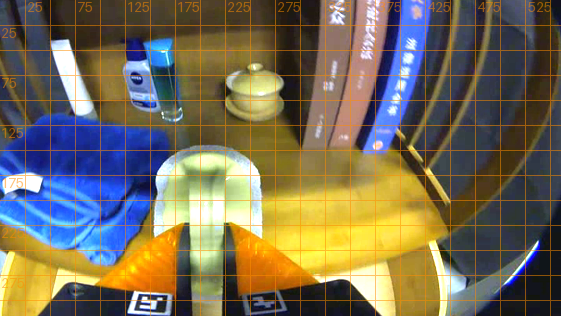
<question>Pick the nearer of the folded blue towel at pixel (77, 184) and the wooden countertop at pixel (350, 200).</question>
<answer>the folded blue towel</answer>
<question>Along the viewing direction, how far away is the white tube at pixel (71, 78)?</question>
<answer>approx. 26.0 cm</answer>
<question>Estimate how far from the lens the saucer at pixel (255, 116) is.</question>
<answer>approx. 35.8 cm</answer>
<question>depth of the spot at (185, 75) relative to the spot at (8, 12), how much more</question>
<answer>approx. 25.8 cm</answer>
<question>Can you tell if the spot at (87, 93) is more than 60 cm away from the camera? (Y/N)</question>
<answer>N</answer>
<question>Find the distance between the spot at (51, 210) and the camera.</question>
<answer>approx. 16.6 cm</answer>
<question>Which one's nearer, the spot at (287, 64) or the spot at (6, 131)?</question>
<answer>the spot at (6, 131)</answer>
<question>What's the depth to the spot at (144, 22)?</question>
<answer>approx. 29.0 cm</answer>
